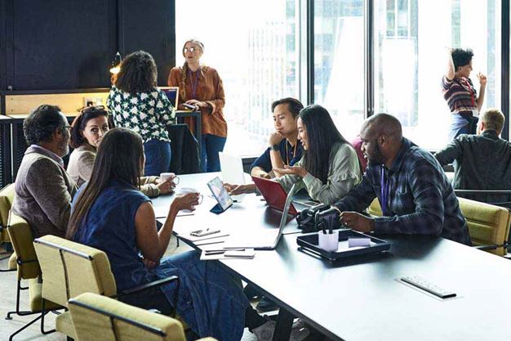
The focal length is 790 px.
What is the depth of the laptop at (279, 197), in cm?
436.3
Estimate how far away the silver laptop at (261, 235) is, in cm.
350.6
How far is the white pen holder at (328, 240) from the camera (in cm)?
314.6
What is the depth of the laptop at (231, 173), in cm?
495.3
